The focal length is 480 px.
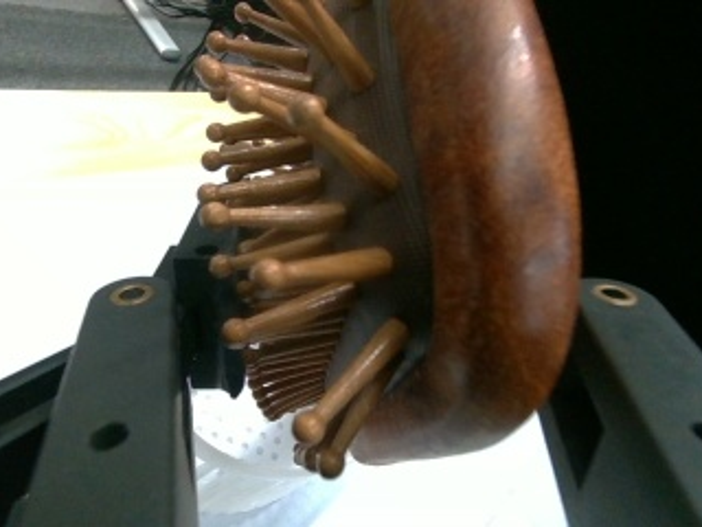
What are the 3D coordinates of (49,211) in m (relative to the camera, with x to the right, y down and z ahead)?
(-0.167, -0.029, 0.251)

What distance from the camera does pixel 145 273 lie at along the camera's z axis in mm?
260

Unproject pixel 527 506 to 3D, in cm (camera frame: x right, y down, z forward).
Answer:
(11.5, 15.8, 31.8)

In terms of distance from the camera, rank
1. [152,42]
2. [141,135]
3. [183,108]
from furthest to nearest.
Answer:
1. [152,42]
2. [183,108]
3. [141,135]

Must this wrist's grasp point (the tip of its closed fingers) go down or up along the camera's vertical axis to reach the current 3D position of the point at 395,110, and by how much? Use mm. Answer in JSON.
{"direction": "up", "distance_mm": 19}

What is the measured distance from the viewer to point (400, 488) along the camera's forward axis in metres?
0.272

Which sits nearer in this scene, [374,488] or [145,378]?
[145,378]

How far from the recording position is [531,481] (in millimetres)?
334

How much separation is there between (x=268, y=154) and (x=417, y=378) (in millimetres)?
57

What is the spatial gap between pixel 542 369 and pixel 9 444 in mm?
74

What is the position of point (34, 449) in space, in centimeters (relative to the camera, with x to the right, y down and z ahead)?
(-4.7, 2.7, 6.6)

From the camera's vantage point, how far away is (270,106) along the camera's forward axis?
3.52 inches

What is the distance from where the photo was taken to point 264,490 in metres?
0.194

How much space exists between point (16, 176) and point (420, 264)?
296 mm

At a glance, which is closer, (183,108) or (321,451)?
(321,451)

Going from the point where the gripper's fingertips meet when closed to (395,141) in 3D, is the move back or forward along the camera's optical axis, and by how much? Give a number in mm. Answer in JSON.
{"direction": "back", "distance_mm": 31}

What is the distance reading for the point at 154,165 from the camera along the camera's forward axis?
1.113ft

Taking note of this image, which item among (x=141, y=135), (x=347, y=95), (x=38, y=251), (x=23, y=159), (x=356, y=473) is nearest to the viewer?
(x=347, y=95)

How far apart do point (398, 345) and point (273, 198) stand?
0.040 meters

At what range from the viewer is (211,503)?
19.6cm

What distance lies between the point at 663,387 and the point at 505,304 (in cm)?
2.6

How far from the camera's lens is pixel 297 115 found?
2.94 inches

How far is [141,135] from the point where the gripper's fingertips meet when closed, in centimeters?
30.5

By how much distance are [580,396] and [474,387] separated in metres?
0.026

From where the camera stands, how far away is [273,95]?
0.091m

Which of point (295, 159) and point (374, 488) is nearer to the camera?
point (295, 159)

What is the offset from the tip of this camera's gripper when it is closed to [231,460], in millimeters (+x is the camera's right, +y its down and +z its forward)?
(-34, 66, 38)
